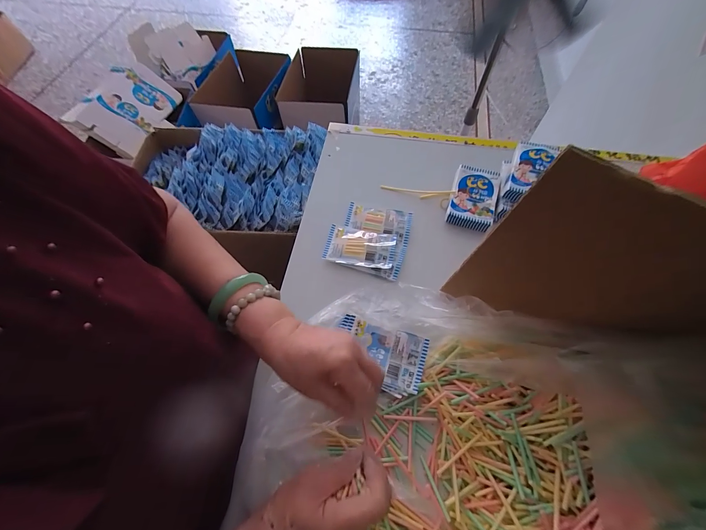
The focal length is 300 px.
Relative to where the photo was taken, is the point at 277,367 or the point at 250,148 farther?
the point at 250,148

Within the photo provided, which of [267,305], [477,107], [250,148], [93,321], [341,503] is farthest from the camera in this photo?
[477,107]

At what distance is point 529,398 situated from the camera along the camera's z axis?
31.7cm

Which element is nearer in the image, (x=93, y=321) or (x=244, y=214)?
(x=93, y=321)

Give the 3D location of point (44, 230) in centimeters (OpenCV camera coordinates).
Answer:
(-19.2, -2.1, 18.6)

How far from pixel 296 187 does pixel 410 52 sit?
1.770m

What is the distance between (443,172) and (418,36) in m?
1.901

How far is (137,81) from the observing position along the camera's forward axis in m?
0.902

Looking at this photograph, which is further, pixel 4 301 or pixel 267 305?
pixel 267 305

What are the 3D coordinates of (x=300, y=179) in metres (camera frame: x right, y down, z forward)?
(-0.115, -0.186, 0.650)

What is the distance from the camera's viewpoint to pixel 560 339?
0.303 metres

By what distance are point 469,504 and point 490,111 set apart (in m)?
1.833

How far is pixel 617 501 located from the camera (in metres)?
0.254

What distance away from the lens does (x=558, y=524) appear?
0.866 ft

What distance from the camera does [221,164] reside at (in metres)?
0.656

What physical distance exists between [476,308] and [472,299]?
0.036 ft

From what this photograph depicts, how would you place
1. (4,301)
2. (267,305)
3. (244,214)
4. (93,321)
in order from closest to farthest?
(4,301)
(93,321)
(267,305)
(244,214)

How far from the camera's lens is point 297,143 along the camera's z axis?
68.7 cm

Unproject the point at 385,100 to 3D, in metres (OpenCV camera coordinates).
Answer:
(0.181, -0.909, 1.651)

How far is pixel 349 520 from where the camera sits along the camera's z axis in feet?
0.807

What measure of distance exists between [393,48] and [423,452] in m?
2.110

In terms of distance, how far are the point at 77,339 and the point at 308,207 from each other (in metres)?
0.557

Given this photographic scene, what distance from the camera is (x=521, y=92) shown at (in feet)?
5.197
